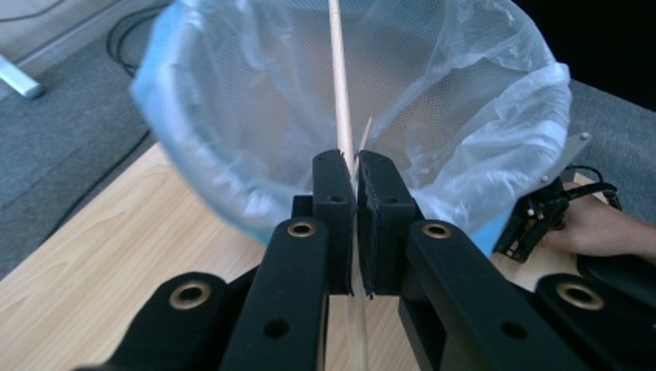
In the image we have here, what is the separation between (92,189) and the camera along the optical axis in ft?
3.638

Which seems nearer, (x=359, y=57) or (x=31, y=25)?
(x=359, y=57)

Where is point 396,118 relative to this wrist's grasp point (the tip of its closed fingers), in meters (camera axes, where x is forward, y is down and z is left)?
(0.243, -0.077, -0.064)

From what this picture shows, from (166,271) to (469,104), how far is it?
381 millimetres

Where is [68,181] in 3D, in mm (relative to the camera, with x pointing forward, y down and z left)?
(1115, -11, 865)

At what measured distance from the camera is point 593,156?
1.397 meters

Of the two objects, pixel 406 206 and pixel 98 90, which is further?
pixel 98 90

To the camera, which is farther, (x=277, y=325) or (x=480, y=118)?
(x=480, y=118)

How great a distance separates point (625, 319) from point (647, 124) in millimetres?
2013

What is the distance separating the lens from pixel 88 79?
131.3 centimetres

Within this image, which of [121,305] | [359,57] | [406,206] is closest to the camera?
[406,206]

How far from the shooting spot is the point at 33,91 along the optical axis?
123.5cm

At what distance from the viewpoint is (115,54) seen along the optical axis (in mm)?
1378

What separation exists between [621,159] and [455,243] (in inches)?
70.80

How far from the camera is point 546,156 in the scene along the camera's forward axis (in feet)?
0.598

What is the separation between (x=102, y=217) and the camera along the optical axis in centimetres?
43.2

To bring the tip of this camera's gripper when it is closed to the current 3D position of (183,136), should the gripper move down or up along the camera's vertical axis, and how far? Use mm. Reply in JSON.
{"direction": "up", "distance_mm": 30}

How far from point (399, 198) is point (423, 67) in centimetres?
26.5

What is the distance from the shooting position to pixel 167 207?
443mm

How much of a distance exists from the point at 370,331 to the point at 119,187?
0.377m

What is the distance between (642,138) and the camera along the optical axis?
144.9 centimetres

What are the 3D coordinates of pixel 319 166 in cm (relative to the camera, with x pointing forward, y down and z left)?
(10.1, -0.6, 0.2)

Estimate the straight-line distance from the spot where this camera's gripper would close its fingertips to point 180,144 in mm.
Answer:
98

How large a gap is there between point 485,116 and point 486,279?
21.0 cm

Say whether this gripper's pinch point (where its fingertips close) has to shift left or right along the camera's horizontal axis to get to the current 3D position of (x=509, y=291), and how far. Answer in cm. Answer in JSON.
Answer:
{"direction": "right", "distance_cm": 2.1}

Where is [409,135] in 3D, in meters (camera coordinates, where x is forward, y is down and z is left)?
(0.354, -0.052, -0.087)

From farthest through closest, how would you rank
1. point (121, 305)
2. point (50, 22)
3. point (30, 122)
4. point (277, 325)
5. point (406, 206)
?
point (50, 22) → point (30, 122) → point (121, 305) → point (406, 206) → point (277, 325)
